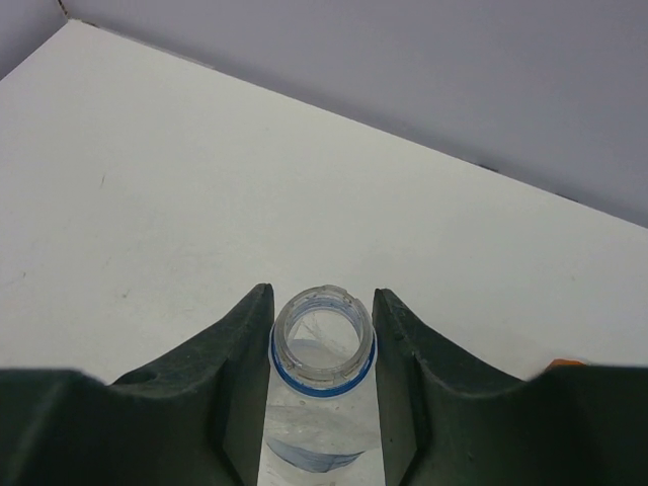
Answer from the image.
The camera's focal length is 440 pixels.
Find the depth of the spot at pixel <100, 239>.

41.7 cm

Find the depth of the spot at pixel <44, 79>.

51.2 cm

Find the depth of the spot at pixel <625, 87>.

34.9 cm

Find the depth of the spot at pixel <514, 102>.

40.5 cm

Find the depth of the spot at pixel <493, 42>.

36.5 cm

Find the depth of the spot at pixel <523, 433>.

4.1 cm

The spot at pixel <494, 297> is how far from the camera?

40.2 cm

